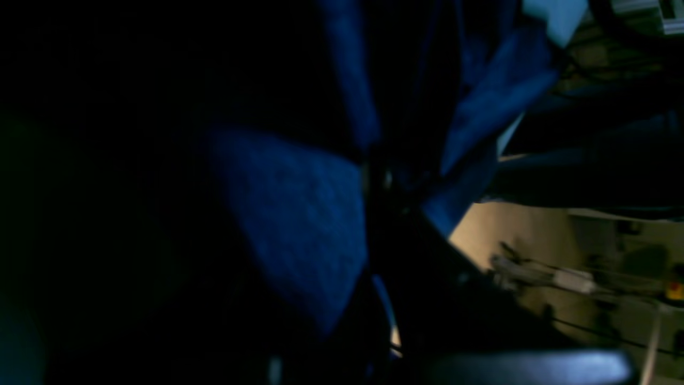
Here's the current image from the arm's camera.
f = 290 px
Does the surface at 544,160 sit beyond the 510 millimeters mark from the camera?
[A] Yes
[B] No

A

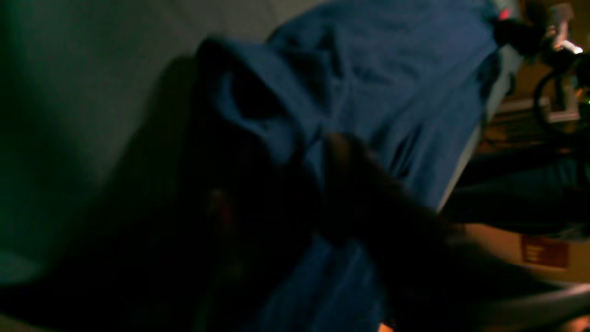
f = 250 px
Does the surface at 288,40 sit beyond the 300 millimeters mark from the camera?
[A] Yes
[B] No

B

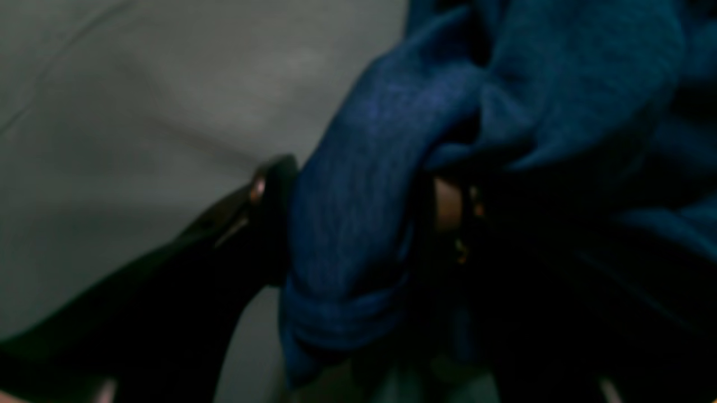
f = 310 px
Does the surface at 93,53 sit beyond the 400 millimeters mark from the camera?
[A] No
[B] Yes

A

